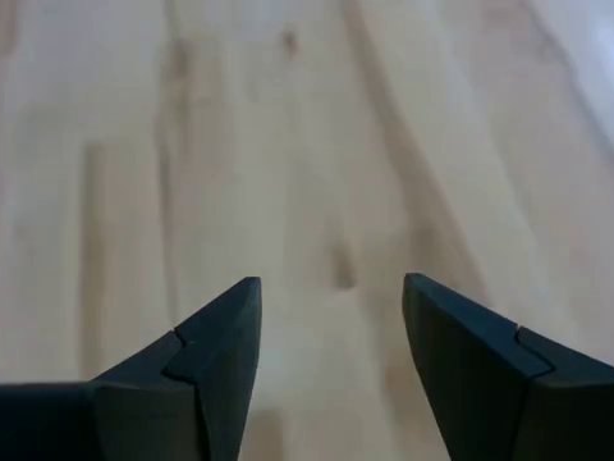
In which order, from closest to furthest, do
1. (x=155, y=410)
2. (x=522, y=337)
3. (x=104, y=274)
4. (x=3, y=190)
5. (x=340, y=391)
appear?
1. (x=155, y=410)
2. (x=522, y=337)
3. (x=340, y=391)
4. (x=104, y=274)
5. (x=3, y=190)

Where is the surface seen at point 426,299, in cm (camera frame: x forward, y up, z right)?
(9.0, -1.5, 2.6)

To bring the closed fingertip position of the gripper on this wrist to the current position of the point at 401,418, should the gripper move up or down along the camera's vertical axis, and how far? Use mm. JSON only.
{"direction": "down", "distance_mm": 60}

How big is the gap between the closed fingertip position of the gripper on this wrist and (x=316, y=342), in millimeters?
83

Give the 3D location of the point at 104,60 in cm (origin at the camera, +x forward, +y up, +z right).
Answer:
(25.4, 10.5, -12.6)

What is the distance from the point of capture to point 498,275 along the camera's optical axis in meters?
0.19

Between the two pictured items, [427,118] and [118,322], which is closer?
[118,322]

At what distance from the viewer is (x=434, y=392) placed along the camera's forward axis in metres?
0.09

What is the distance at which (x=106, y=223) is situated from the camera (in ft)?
0.70

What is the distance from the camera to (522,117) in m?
0.22

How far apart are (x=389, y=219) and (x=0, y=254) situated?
0.20 metres

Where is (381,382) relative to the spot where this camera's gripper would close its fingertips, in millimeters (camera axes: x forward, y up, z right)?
(69, -47, 23)

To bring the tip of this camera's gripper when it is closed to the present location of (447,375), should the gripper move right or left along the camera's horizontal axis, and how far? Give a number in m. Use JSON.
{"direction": "right", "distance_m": 0.019}

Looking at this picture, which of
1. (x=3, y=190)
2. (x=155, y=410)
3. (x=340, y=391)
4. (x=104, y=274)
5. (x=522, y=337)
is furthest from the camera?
(x=3, y=190)

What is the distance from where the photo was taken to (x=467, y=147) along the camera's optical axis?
217 mm

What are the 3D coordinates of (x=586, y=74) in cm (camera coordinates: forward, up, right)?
(22.9, 8.5, 15.4)

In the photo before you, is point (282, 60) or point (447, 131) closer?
point (447, 131)

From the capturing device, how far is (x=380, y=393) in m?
0.18

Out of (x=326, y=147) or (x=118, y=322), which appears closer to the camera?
(x=118, y=322)

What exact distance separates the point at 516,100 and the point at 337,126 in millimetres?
98

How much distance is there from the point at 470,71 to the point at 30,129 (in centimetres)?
25.6

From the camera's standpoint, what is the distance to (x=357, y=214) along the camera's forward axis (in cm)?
20.7

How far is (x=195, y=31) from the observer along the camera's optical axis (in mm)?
258

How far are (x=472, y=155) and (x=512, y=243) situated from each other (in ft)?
0.16

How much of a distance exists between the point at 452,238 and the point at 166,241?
0.14 meters

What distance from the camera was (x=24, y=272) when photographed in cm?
20.6

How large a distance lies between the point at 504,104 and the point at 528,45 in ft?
0.15
